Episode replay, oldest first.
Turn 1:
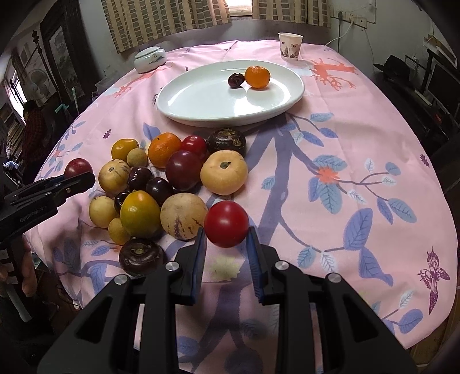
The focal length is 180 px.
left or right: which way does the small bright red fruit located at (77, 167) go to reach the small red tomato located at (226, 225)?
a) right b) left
a)
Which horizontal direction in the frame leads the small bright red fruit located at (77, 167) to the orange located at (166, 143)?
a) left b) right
b)
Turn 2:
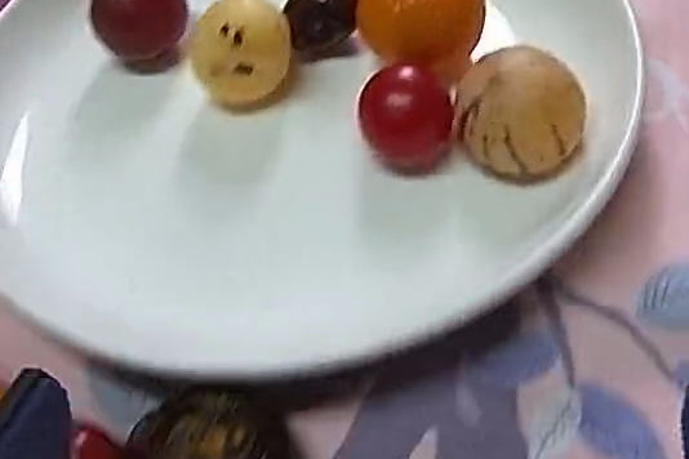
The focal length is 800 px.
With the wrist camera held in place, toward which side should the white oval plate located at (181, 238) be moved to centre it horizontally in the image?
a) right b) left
a)
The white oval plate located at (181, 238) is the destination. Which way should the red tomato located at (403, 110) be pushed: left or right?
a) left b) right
a)
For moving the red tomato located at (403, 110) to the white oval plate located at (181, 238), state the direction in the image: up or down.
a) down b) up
a)
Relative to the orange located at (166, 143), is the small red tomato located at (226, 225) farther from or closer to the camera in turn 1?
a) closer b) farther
a)
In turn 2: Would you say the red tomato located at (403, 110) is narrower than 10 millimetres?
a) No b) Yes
a)
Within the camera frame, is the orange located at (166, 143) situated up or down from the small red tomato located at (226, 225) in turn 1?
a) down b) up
b)
